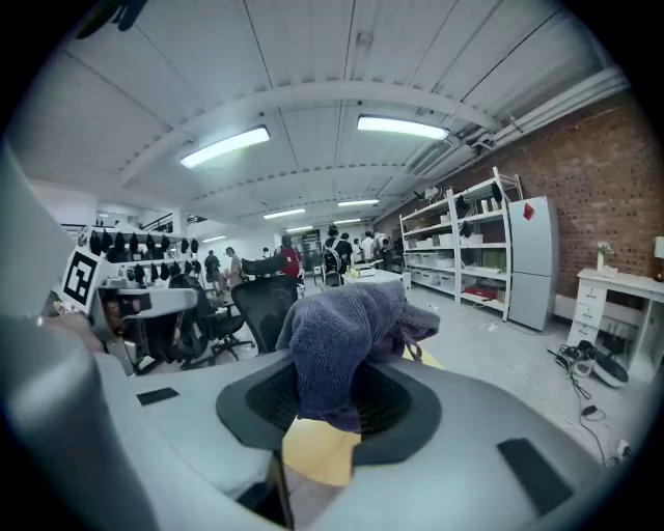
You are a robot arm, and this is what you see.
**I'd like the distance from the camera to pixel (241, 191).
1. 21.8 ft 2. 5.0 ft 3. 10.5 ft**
3

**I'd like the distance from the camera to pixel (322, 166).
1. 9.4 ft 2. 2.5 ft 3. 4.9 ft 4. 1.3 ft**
1

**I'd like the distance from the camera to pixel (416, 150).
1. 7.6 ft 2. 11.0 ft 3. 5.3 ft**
1

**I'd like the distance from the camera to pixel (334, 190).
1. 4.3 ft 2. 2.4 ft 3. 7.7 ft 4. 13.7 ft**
4

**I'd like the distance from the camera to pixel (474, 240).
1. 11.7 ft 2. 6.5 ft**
2

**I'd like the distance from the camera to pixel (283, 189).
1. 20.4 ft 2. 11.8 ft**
2

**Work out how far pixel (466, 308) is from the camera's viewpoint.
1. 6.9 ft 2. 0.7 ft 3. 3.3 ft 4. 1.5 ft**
1

